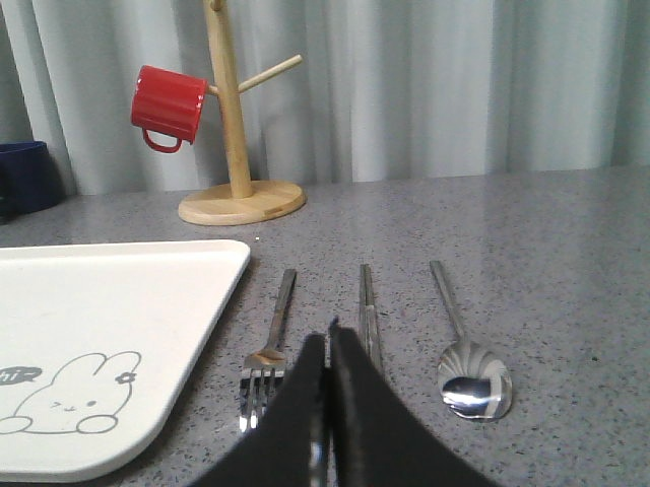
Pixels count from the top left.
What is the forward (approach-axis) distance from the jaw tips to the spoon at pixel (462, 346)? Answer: ~14.9 cm
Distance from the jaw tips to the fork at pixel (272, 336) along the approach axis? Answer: ~17.9 cm
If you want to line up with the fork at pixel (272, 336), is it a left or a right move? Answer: Left
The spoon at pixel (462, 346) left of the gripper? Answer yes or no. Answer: No
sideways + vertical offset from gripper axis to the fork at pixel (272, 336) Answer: Left 3.6 cm / down 10.5 cm
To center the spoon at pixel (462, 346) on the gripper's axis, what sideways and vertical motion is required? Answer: Right 7.7 cm / down 9.2 cm
